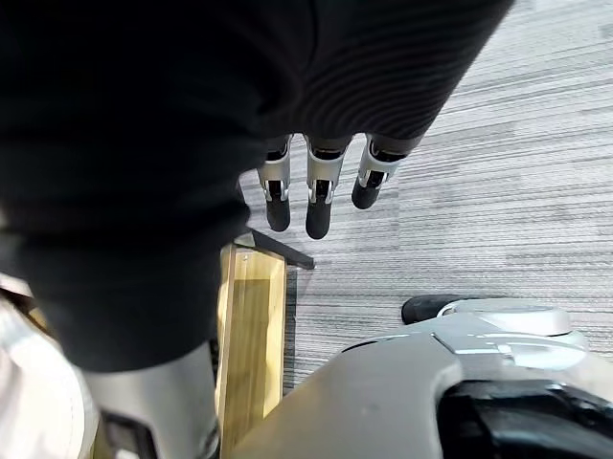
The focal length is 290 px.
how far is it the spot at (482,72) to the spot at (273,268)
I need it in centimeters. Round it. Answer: 54cm
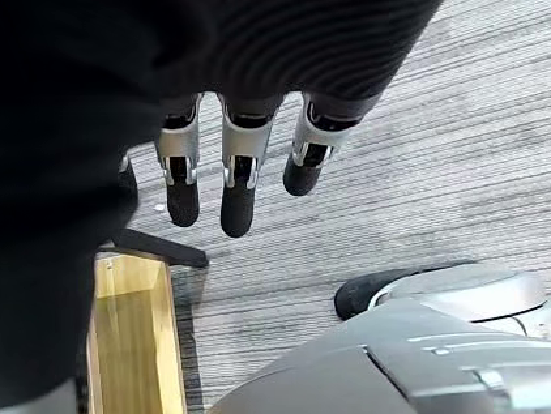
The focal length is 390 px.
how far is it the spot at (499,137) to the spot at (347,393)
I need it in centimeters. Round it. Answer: 50cm
